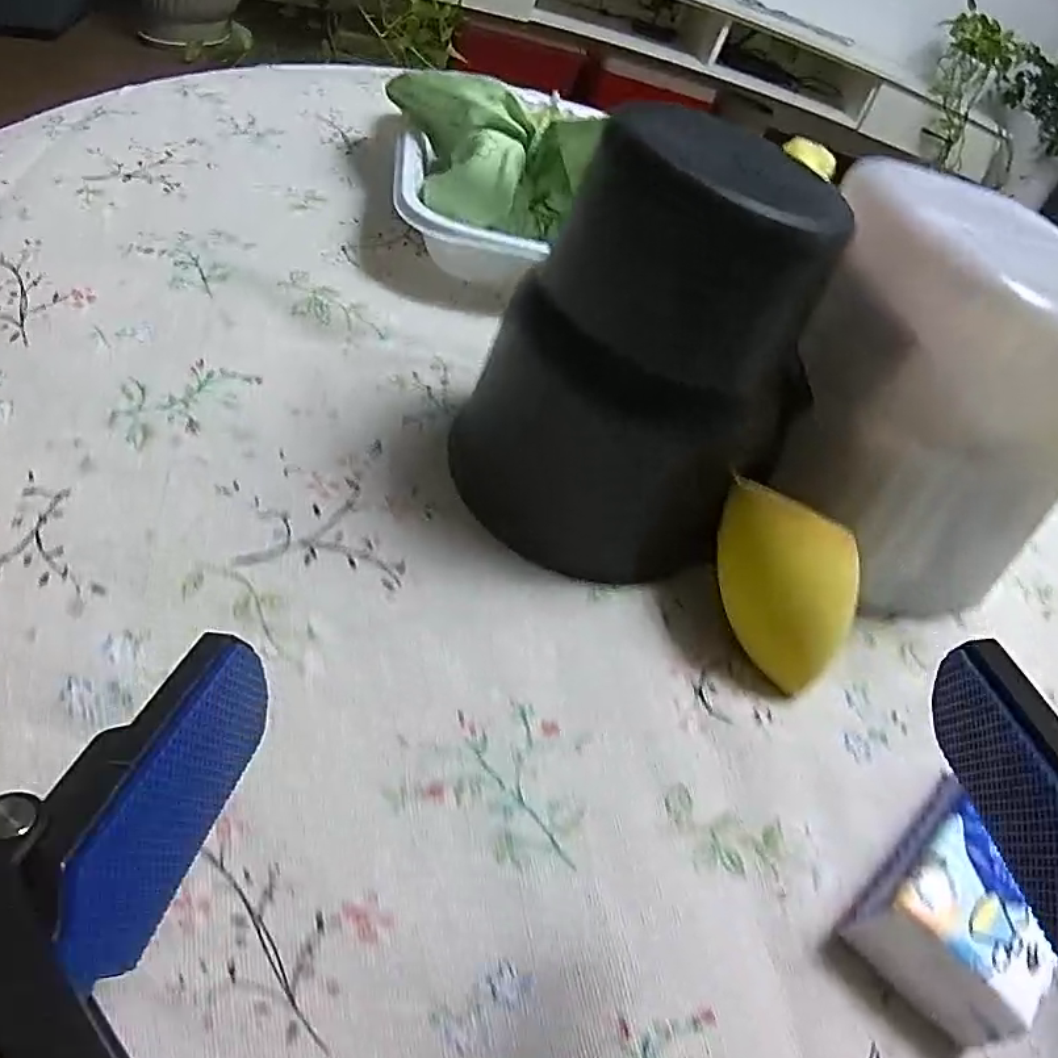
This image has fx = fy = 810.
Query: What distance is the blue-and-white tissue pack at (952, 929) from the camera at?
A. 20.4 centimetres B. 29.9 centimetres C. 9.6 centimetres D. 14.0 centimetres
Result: D
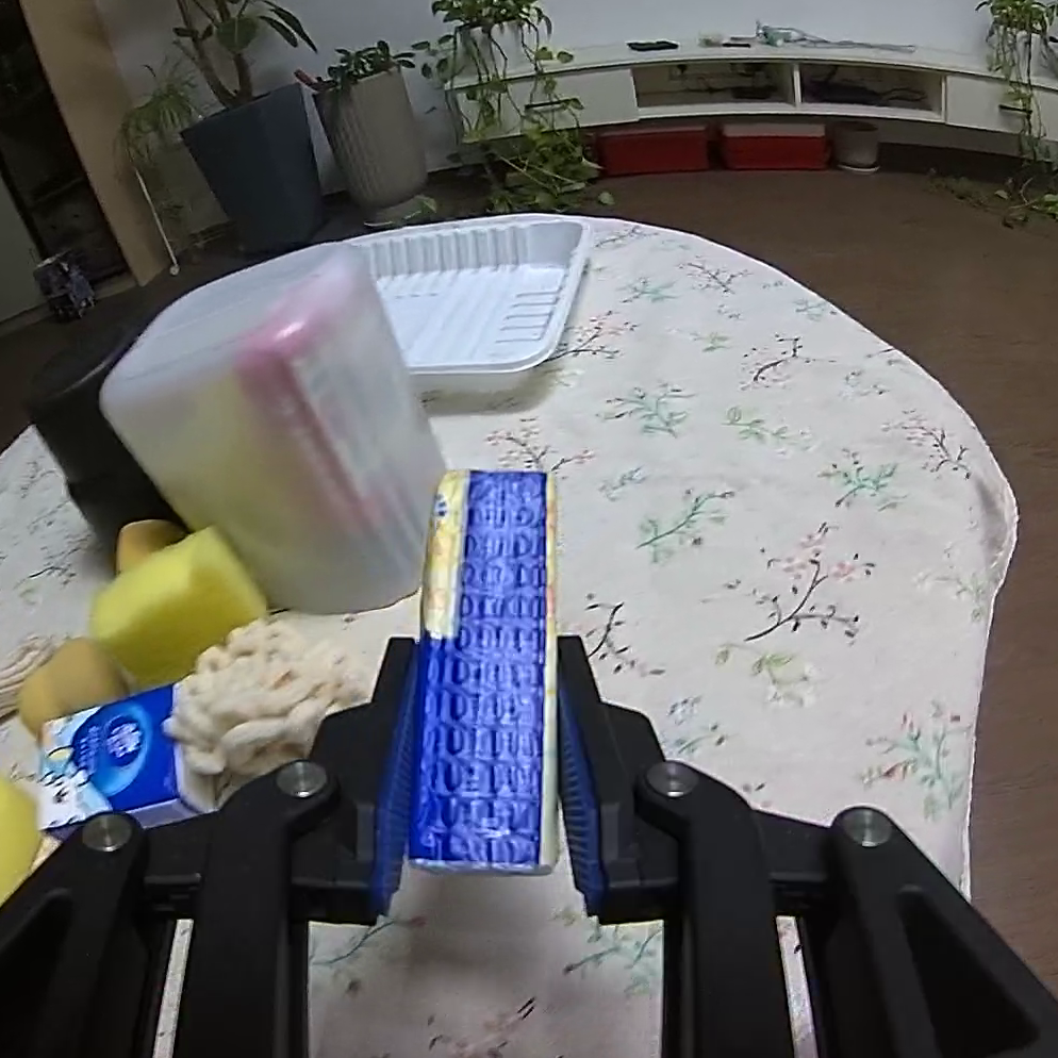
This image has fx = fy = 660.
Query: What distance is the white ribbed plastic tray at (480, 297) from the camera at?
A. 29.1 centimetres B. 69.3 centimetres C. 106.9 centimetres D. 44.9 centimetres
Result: D
